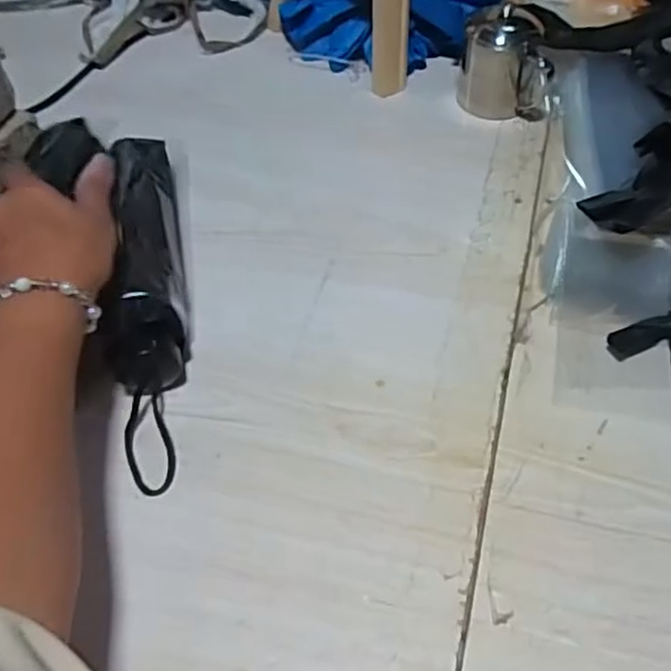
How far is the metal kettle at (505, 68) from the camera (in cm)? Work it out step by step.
Edges: (505, 2), (505, 120)
Real size ≈ 12.5 cm
Size in the image = 120 − 2 = 118 px
Focal length ≈ 650 px
Depth = focal length × real size ÷ size in the image = 650 × 12.5 ÷ 118 = 68.9 cm
